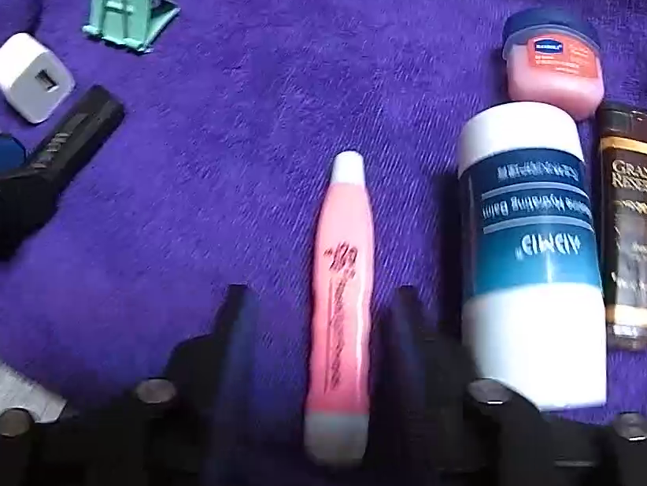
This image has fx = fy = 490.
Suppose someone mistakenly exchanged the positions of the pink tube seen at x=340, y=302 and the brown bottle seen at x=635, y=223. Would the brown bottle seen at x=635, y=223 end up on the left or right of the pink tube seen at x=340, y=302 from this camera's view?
left

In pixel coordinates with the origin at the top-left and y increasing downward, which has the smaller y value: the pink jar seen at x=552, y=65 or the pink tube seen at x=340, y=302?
the pink jar

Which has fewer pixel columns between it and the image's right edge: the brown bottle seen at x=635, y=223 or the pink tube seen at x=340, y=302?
the brown bottle

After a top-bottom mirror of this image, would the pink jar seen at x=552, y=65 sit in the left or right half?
right

